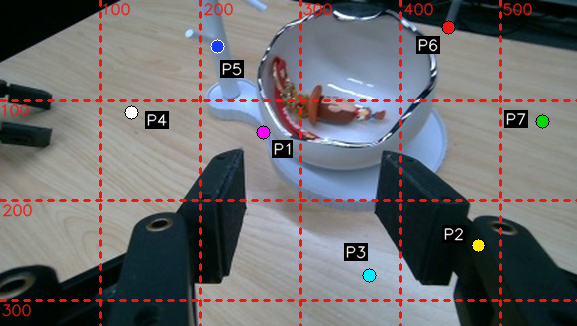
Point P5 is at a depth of 28.4 centimetres.
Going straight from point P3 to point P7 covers 24.0 centimetres.
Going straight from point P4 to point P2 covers 38.0 centimetres.
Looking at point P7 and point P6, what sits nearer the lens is point P7.
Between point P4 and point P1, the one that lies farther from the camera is point P4.
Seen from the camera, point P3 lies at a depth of 21.4 centimetres.
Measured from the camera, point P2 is 6.4 centimetres away.
